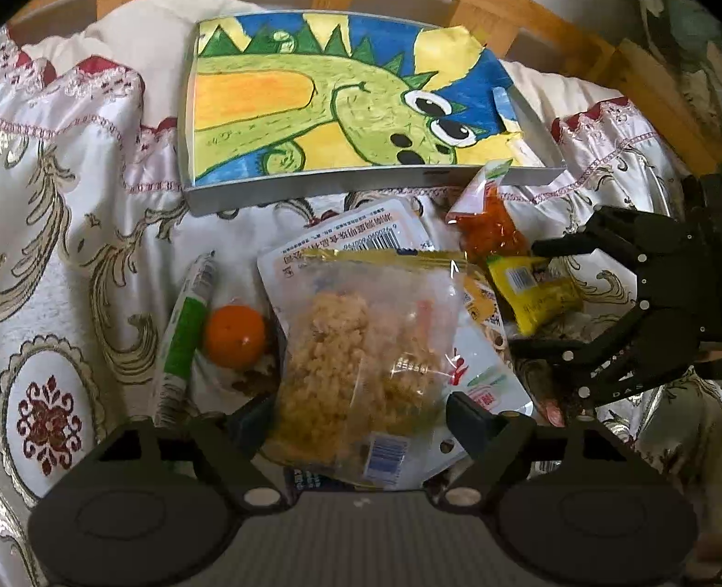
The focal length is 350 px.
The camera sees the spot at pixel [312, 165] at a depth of 10.0 in.
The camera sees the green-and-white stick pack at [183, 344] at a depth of 6.3 in.
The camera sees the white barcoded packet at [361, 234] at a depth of 7.8 in.
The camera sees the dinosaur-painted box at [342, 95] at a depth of 11.5 in.
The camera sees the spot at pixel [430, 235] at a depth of 10.1 in.
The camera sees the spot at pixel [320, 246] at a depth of 7.8 in.
